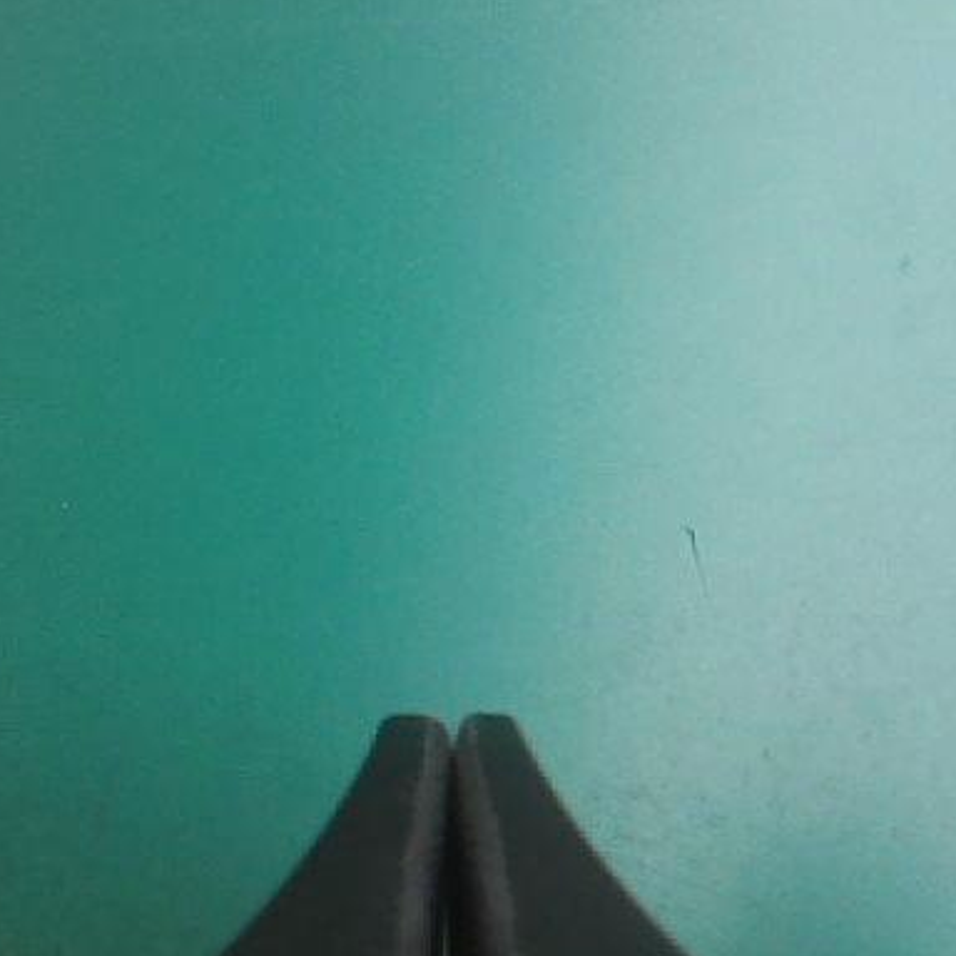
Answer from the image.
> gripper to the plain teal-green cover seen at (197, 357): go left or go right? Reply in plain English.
Relative to the end effector, the plain teal-green cover seen at (197, 357) falls on the left.
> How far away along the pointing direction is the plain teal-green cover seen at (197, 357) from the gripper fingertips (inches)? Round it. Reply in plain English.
Along where the gripper points, the separation between its tips and the plain teal-green cover seen at (197, 357) is 10 in.
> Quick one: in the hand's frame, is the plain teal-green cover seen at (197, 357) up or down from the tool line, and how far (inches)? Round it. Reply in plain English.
For the arm to point straight at the plain teal-green cover seen at (197, 357), its up/down shift in the end effector's frame is 1 in down.
